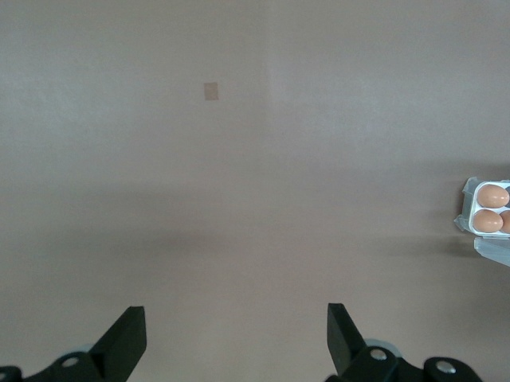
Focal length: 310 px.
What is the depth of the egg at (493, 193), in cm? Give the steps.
True size ≈ 4.1 cm
Endpoints: (493, 185), (493, 208)
Size in pixels = 208 - 185 = 23 px
Depth = focal length · true size / size in pixels = 310 · 4.1 / 23 = 55.3 cm
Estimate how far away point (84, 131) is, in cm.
55.0
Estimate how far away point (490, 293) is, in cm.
61.3
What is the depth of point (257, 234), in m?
0.586
